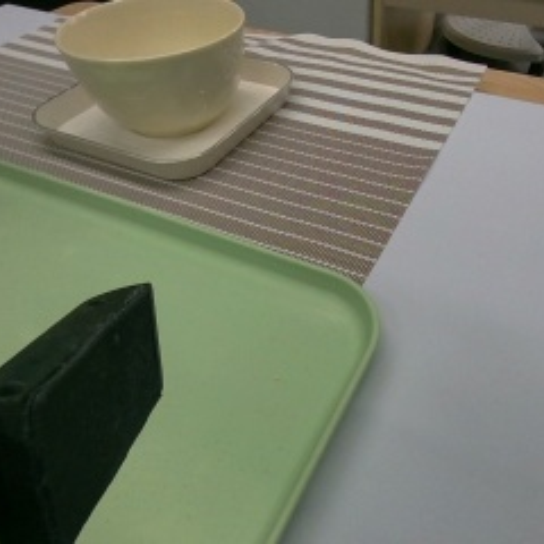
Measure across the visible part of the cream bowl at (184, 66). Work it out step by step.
Physical size ~ 10.0 cm
Opposite edges: (71, 69), (239, 69)
Size in pixels = 239 - 71 = 168 px
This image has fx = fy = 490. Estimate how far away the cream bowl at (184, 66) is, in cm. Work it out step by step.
Depth = focal length * physical size / size in pixels = 490 * 10.0 / 168 = 29.2 cm
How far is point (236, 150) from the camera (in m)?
0.334
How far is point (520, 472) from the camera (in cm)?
18.2
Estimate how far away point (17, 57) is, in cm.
45.3
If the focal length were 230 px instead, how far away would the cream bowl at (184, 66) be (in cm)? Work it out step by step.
Depth = focal length * physical size / size in pixels = 230 * 10.0 / 168 = 13.7 cm
